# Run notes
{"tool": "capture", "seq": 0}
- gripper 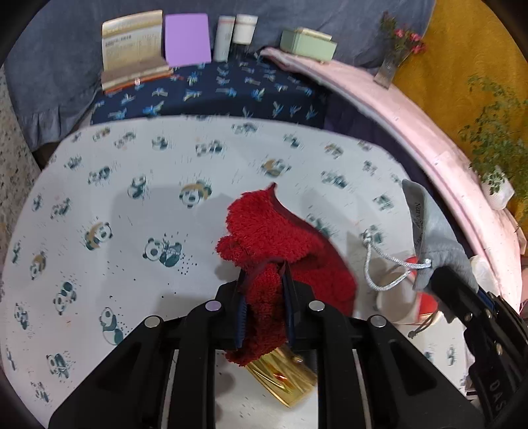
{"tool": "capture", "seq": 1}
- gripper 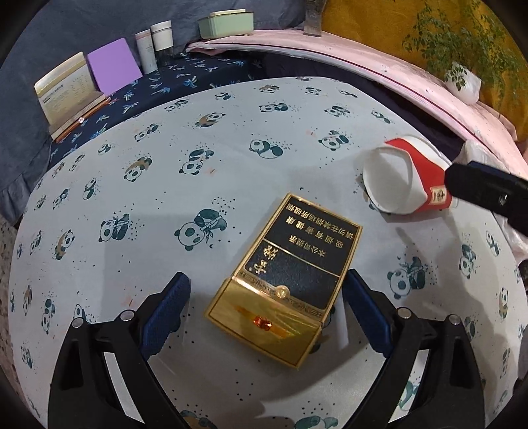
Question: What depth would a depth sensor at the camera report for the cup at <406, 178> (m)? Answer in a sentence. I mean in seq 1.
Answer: That's 0.110 m.

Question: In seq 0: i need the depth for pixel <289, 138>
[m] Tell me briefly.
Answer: Approximately 0.292 m.

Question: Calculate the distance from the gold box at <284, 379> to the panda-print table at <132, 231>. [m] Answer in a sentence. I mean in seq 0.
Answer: That's roughly 0.184 m.

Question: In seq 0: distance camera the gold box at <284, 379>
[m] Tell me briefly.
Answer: Somewhere near 0.110 m.

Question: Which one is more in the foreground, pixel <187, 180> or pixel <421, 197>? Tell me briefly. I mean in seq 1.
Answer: pixel <421, 197>

